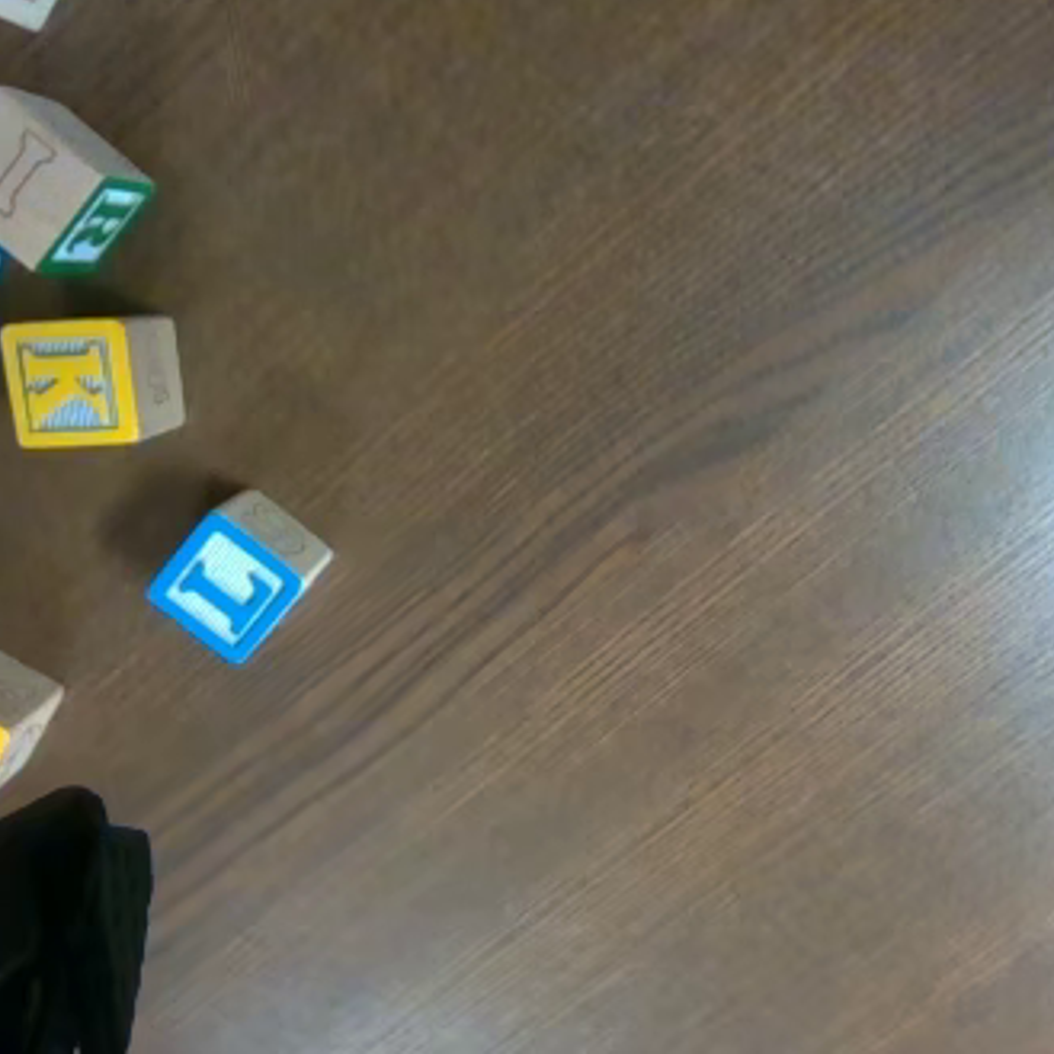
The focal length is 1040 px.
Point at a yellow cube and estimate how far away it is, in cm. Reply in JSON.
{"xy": [94, 370], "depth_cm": 25.5}
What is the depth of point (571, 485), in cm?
29.5
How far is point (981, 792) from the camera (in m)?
0.317
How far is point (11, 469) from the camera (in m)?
0.290
